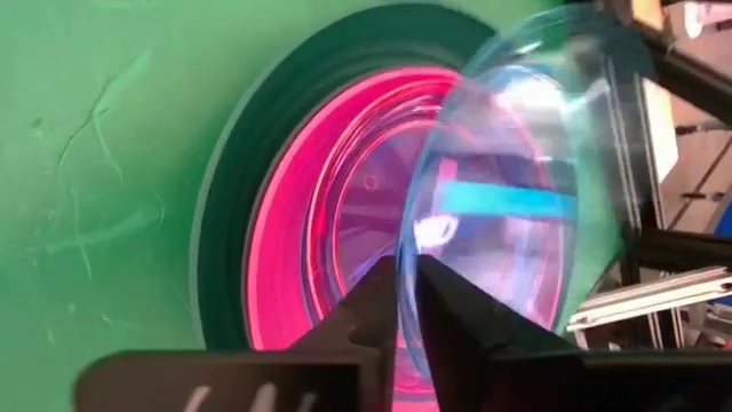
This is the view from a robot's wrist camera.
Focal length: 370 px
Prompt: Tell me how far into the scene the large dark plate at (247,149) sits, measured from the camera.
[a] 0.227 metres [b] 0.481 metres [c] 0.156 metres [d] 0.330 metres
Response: [c]

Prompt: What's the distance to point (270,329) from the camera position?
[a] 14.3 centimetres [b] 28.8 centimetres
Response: [a]

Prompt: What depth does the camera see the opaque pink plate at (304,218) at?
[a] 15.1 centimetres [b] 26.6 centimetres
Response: [a]

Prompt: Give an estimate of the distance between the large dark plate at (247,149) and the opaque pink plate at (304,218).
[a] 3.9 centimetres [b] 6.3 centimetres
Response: [a]

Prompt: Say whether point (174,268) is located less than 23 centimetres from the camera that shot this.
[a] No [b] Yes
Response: [b]

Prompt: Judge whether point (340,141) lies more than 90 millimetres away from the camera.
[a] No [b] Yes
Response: [b]

